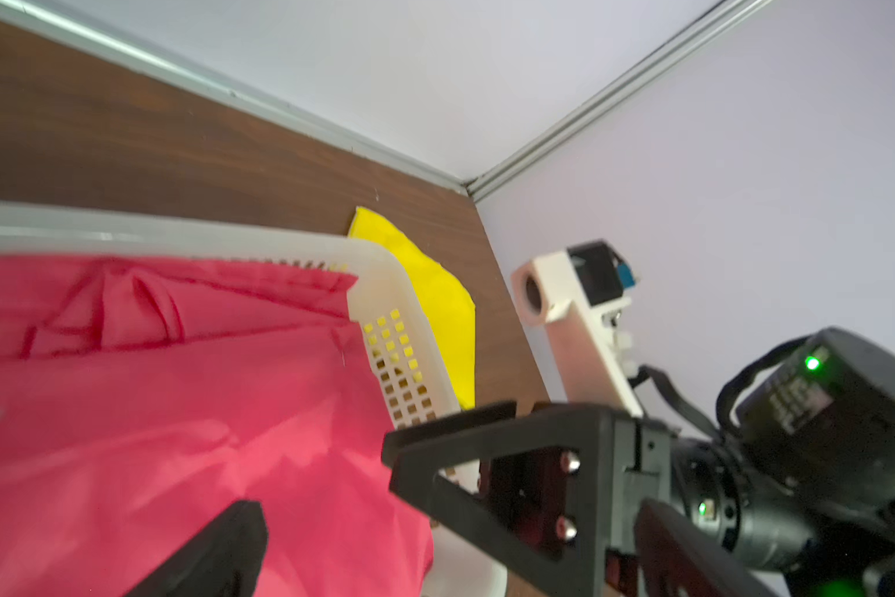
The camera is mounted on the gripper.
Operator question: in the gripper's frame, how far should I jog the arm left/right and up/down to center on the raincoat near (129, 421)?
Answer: left 12.8 cm; down 3.2 cm
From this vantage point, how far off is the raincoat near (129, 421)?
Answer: 15.9 cm
